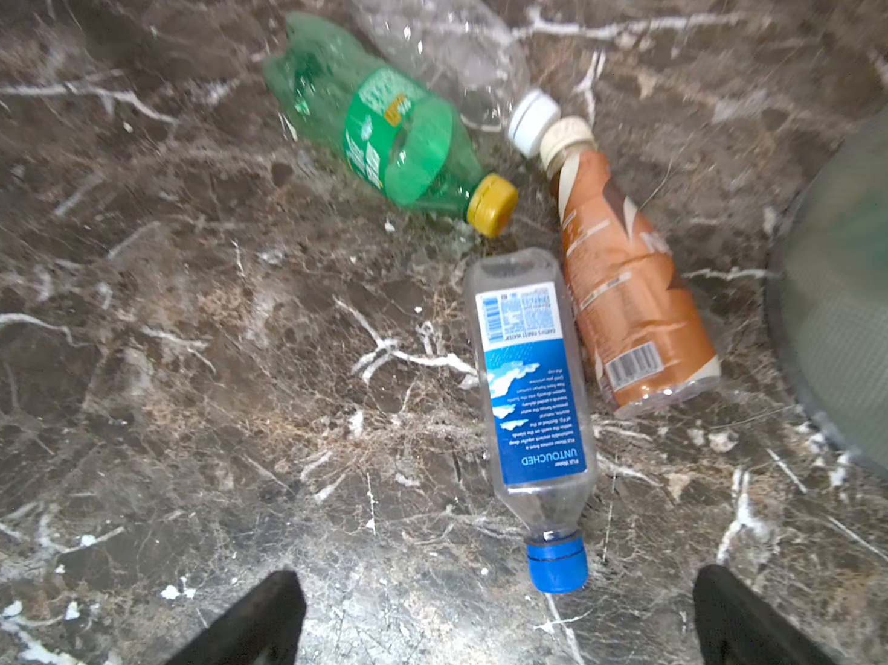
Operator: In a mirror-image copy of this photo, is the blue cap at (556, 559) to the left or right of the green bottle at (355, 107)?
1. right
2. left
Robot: 2
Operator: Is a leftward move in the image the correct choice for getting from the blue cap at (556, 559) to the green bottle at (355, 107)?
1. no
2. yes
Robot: 2
